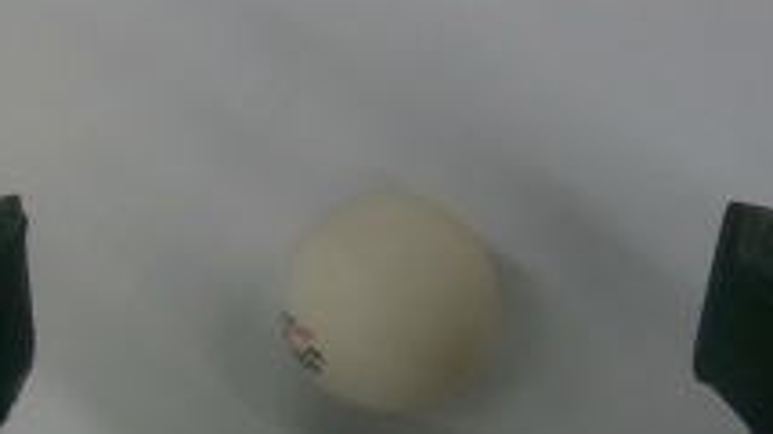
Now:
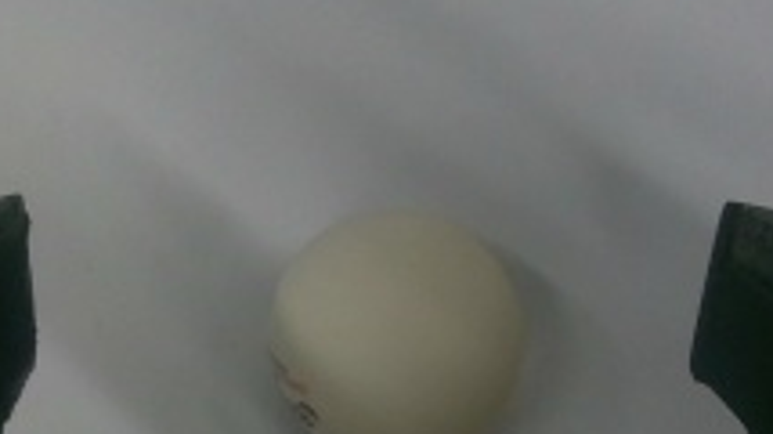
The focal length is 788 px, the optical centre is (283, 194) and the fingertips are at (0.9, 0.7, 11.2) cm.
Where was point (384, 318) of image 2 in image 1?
[379, 276]
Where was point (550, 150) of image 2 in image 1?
[533, 154]
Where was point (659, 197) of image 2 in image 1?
[643, 199]
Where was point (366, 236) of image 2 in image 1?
[361, 215]
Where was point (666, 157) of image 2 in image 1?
[642, 162]
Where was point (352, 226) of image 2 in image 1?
[347, 208]
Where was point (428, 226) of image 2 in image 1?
[416, 205]
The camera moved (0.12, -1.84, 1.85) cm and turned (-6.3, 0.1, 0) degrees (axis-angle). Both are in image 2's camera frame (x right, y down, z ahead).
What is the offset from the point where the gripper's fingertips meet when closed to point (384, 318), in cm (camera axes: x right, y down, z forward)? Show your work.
In image 1: (379, 276)
Lens distortion: small
Without the rotation = (379, 276) rotated by (6.3, -0.1, 0) degrees = (377, 189)
Shift in y = 189 - 318 = -129 px
Pixels from centre = 189 - 194 = -5 px
Depth = (focal length · move down - pixels from centre · move ahead) / shift = (788 · (-1.84) - (-5) · 1.85) / (-129) = (-1449.92 - (-9.25)) / (-129) = -1440.67 / (-129) = 11.2 cm
Right of the camera = (x - centre x) · depth / focal length = (384 - 283) · 11.2 / 788 = 1.4 cm
Down from the camera = (y - centre y) · depth / focal length = (318 - 194) · 11.2 / 788 = 1.8 cm
From the fingertips = (right, down, depth) - fingertips = (1.4, 1.8, 11.2) - (0.9, 0.7, 11.2) = (0.5, 1.1, 0.0) cm
Would closing now pinch that exact spot? maybe
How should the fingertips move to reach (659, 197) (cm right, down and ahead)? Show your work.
In image 1: (643, 199)
Lens distortion: small
Without the rotation = (643, 199) rotated by (6.3, -0.1, 0) degrees = (643, 112)
Shift in y = 112 - 197 = -85 px
Pixels from centre = 112 - 194 = -82 px
Depth = (focal length · move down - pixels from centre · move ahead) / shift = (788 · (-1.84) - (-82) · 1.85) / (-85) = (-1449.92 - (-151.7)) / (-85) = -1298.22 / (-85) = 15.3 cm
Right of the camera = (x - centre x) · depth / focal length = (659 - 283) · 15.3 / 788 = 7.3 cm
Down from the camera = (y - centre y) · depth / focal length = (197 - 194) · 15.3 / 788 = 0.1 cm
From the fingertips = (right, down, depth) - fingertips = (7.3, 0.1, 15.3) - (0.9, 0.7, 11.2) = (6.4, -0.6, 4.1) cm
Would closing now pinch that exact spot? no
